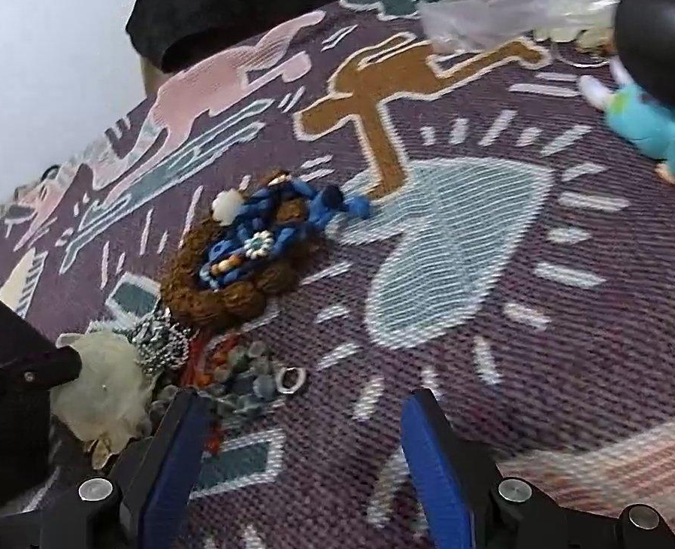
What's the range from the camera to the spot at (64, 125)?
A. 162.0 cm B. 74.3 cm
A
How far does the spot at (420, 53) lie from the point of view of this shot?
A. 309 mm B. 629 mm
A
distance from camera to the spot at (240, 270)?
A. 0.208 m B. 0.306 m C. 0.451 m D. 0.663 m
A
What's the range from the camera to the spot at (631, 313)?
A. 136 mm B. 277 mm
A
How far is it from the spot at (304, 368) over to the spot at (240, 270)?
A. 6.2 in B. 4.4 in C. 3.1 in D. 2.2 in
D
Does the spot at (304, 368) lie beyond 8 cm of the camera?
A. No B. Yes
B
